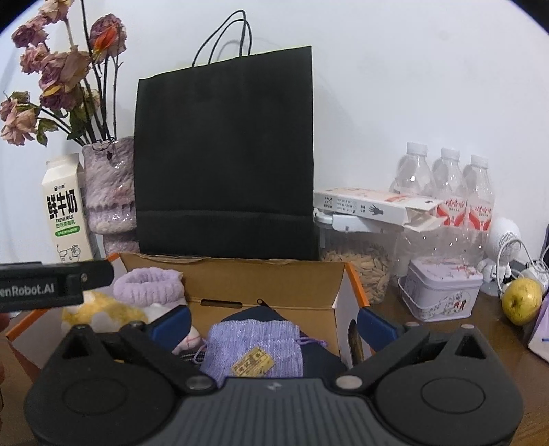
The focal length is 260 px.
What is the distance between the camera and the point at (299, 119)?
About 24.7 cm from the camera.
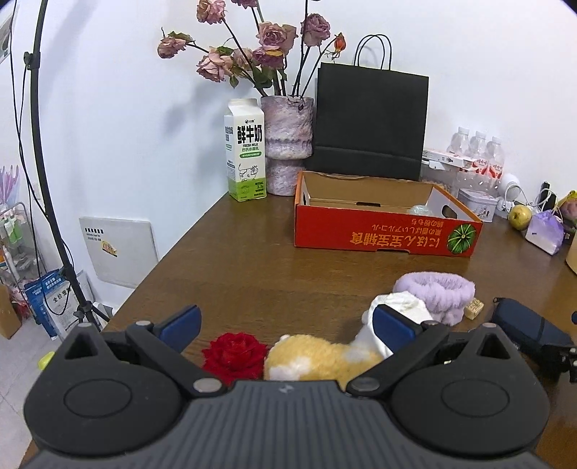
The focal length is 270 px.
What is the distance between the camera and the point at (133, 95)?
About 66.6 cm from the camera.
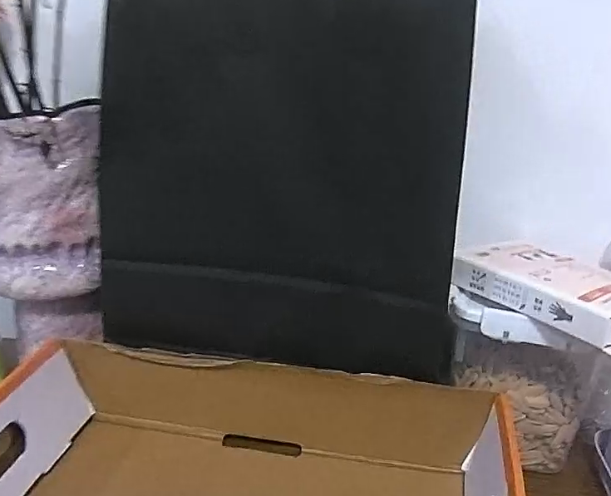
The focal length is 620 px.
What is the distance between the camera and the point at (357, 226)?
About 38.7 cm from the camera.
